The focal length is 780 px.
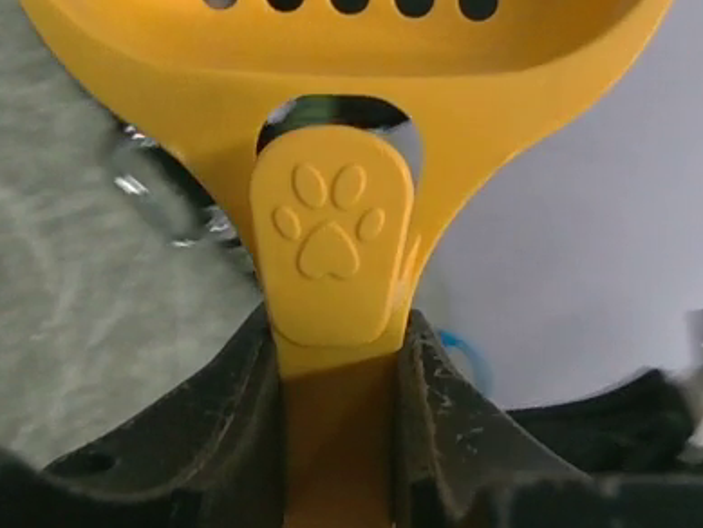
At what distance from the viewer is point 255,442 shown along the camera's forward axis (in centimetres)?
9.4

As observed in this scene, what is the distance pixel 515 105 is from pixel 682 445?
1.451 ft

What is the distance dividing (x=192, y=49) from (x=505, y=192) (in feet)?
2.706

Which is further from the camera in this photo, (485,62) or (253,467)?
(485,62)

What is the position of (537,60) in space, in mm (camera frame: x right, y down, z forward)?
(27, -30, 112)

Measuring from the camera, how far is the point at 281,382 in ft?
0.387

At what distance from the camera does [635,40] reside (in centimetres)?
10.7

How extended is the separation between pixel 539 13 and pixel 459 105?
0.024 meters

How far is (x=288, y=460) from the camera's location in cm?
12.0

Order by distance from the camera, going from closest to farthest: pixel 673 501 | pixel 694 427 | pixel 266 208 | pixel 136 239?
pixel 673 501, pixel 266 208, pixel 694 427, pixel 136 239

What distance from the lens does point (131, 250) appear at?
0.575 metres

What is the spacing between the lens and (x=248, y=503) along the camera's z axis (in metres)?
0.092

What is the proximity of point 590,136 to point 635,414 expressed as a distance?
427 mm

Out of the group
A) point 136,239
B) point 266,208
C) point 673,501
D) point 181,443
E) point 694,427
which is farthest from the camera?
point 136,239

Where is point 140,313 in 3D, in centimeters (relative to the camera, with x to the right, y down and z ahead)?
(-15.3, 3.5, 57.7)

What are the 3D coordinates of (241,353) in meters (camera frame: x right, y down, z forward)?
(-0.016, 0.013, 0.115)

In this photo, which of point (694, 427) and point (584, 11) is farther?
point (694, 427)

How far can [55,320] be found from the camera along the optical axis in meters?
0.515

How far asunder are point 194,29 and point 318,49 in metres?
0.020

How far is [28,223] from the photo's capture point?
506 mm

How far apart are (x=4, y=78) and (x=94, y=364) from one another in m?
0.196

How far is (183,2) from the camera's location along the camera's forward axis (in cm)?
12.6
